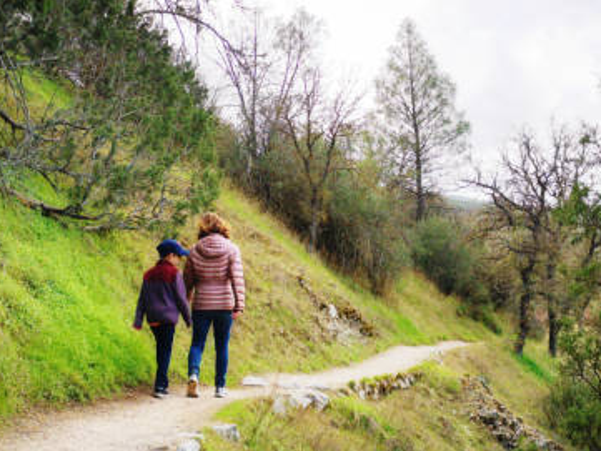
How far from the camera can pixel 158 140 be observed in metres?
8.07

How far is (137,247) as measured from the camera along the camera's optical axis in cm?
906

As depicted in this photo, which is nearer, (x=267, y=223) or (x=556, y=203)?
(x=267, y=223)

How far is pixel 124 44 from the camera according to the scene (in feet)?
26.3

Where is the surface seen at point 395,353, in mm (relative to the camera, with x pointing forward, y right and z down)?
(15047, 2934, 3991)

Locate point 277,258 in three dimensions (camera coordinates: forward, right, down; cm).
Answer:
(1408, -65, 99)

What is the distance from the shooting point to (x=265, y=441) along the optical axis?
530 centimetres

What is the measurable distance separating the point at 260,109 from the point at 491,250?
13911 mm

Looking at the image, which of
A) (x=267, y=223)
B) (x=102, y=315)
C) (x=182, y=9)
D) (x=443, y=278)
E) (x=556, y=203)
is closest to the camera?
(x=102, y=315)

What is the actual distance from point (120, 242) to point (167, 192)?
123 cm

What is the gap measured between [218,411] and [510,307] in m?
26.6

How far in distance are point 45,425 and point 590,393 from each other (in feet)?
20.0

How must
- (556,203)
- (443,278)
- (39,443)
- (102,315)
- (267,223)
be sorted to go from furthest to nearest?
(443,278) → (556,203) → (267,223) → (102,315) → (39,443)

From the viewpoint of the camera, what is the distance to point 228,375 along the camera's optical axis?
7995 mm

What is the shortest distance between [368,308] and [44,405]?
13.3 m

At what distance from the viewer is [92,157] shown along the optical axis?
7.48 m

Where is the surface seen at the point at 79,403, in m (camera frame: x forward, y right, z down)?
(5.33, -2.45, 1.98)

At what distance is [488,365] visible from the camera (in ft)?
58.4

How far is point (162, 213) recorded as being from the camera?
913cm

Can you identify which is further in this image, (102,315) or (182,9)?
(182,9)

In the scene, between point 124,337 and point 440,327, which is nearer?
point 124,337

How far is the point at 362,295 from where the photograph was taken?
60.3ft

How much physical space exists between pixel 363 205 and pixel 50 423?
1659 centimetres
